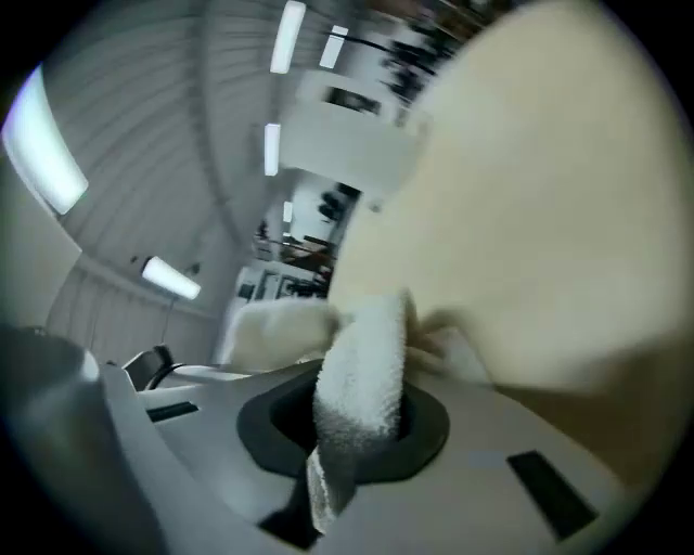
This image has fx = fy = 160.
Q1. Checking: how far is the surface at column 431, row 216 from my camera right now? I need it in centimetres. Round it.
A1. About 18 centimetres.

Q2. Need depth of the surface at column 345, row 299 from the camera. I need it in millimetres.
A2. About 430 millimetres.

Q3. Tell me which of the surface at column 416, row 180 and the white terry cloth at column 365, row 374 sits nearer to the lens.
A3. The white terry cloth at column 365, row 374.

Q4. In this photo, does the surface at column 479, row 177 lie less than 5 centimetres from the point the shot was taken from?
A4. Nope.

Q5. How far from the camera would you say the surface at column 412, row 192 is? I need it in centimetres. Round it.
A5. About 24 centimetres.

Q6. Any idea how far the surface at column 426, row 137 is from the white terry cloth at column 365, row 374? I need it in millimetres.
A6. About 365 millimetres.

